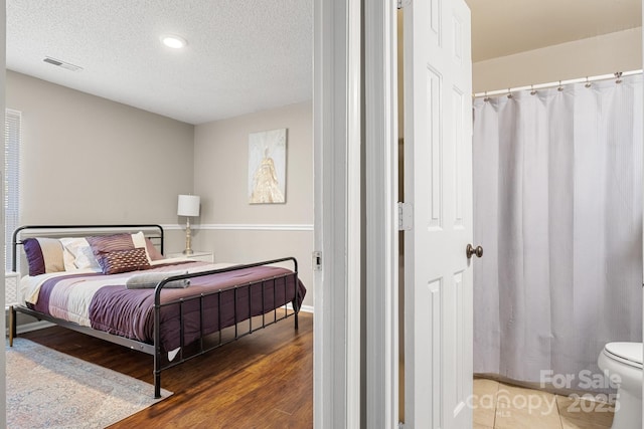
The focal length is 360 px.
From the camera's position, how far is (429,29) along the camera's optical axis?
1412 millimetres

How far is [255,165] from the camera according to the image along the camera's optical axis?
475 centimetres

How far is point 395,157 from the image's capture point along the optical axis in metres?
1.27

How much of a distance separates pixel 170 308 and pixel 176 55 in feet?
7.00

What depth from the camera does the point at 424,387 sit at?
1.33m

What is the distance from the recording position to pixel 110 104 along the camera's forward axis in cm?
420

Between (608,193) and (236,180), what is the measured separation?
402 cm

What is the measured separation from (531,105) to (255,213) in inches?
134

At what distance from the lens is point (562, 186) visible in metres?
2.27

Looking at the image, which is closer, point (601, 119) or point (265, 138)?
point (601, 119)

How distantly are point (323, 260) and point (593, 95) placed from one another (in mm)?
2094

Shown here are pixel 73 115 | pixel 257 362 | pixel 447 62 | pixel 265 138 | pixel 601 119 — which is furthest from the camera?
pixel 265 138

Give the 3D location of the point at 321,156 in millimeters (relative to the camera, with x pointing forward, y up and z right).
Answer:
(1170, 190, -2)

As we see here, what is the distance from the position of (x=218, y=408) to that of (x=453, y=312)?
150 centimetres

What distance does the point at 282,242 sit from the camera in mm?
4566

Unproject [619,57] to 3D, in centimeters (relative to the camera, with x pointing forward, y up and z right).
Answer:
(231, 101, 191)

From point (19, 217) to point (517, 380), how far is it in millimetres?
4443

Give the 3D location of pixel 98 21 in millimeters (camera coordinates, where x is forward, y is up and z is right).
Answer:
(2547, 1372, -1590)

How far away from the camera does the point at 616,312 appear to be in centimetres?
210

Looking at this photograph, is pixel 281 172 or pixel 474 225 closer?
pixel 474 225

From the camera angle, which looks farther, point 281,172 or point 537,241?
point 281,172

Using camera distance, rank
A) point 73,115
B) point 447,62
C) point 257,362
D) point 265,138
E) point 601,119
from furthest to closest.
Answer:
point 265,138 → point 73,115 → point 257,362 → point 601,119 → point 447,62

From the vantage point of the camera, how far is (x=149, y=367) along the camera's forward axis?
272cm
